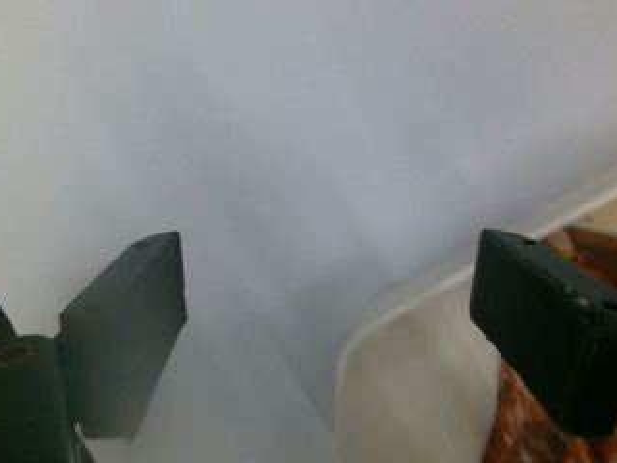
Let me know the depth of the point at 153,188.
about 8.4 in

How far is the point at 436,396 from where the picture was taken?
about 8.5 in

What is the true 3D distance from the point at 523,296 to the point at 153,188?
about 7.2 in

